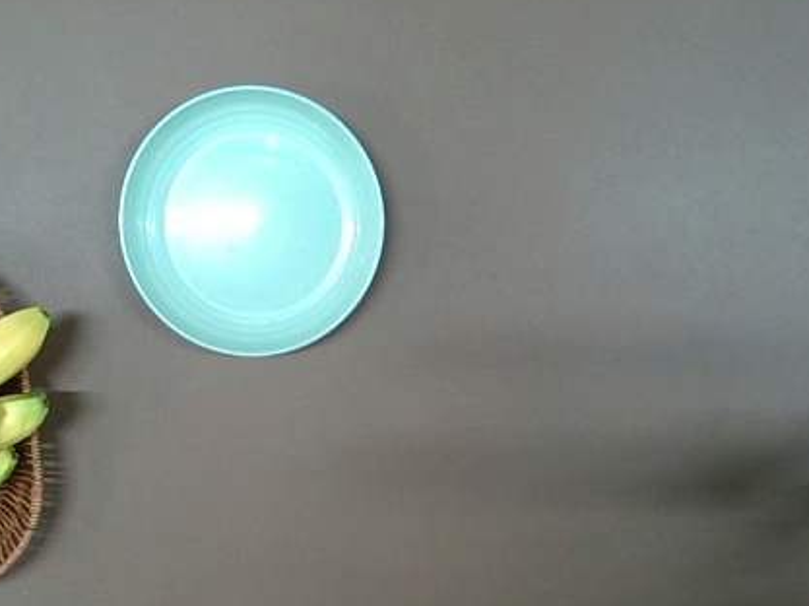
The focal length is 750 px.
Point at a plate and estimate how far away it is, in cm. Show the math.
Location: (253, 201)
Endpoints: (252, 86), (252, 354)
Span in pixels = 354 - 86 = 268 px
Physical span ~ 19.7 cm
Depth = focal length * physical span / span in pixels = 750 * 19.7 / 268 = 55.1 cm
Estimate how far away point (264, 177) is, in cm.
57.4
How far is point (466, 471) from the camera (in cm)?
61.5
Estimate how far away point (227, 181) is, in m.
0.574
